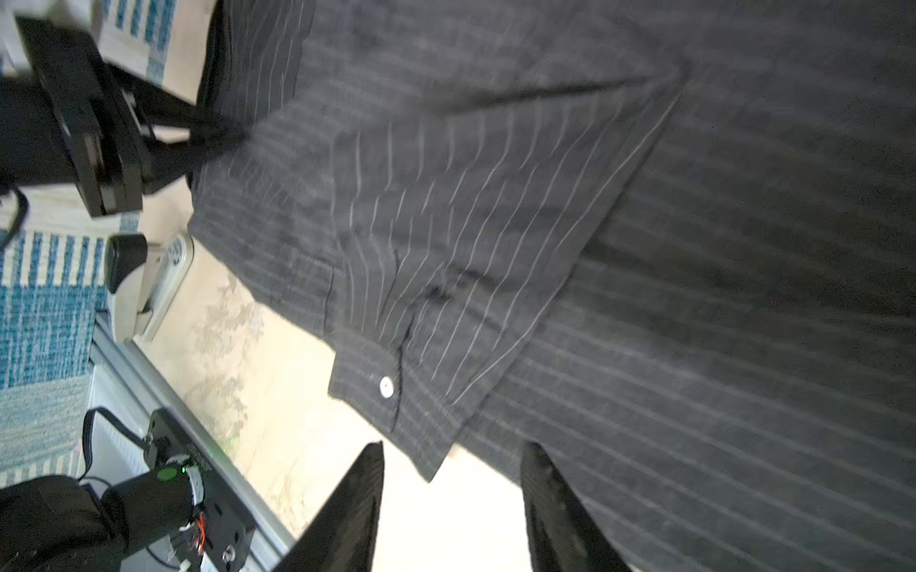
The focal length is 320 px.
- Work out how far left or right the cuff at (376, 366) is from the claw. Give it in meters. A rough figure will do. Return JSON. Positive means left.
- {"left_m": 0.05}
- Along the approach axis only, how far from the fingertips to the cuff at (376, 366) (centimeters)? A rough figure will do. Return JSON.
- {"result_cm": 11}
